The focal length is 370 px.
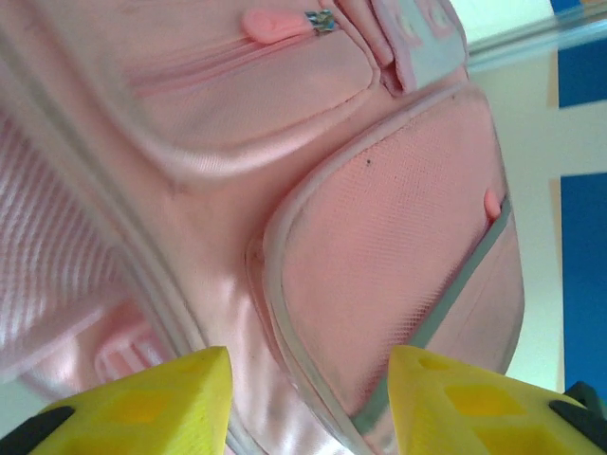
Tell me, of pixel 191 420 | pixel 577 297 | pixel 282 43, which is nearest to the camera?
pixel 191 420

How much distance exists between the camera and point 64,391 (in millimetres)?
142

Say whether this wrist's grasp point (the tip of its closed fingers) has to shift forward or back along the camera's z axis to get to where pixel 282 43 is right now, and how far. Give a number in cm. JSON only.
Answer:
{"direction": "forward", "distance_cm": 7.0}

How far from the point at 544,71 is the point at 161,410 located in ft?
2.517

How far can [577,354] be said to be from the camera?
0.598m

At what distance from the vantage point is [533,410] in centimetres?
6.1

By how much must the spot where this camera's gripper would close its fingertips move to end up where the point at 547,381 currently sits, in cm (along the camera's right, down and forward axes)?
(40.9, 22.9, 52.9)

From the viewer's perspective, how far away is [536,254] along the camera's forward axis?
0.633 meters

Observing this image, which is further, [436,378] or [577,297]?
[577,297]

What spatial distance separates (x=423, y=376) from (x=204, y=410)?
4.4 cm

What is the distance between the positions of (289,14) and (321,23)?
2.2cm

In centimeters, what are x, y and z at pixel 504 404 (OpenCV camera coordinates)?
(3.7, 3.3, 6.8)

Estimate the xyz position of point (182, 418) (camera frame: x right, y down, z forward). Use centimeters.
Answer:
(-2.0, 3.2, 6.2)

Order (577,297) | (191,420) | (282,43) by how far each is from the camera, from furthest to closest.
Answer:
1. (577,297)
2. (282,43)
3. (191,420)

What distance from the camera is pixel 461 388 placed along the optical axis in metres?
0.070

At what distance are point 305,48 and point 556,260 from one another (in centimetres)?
62.8

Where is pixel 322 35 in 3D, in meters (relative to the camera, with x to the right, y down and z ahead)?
(0.009, -0.092, 0.180)

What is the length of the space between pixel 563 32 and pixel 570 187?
248 mm

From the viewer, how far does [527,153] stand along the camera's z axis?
0.642 metres

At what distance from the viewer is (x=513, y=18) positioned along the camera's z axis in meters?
0.594

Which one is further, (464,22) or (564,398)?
(464,22)

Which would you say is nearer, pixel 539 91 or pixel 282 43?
pixel 282 43

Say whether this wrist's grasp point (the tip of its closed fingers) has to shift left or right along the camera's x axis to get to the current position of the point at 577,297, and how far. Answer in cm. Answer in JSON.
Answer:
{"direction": "right", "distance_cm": 44.0}

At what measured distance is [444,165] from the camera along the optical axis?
23.5 cm

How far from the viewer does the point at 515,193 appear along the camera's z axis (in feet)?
2.147

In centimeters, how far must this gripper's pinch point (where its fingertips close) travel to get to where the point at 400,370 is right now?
2.3
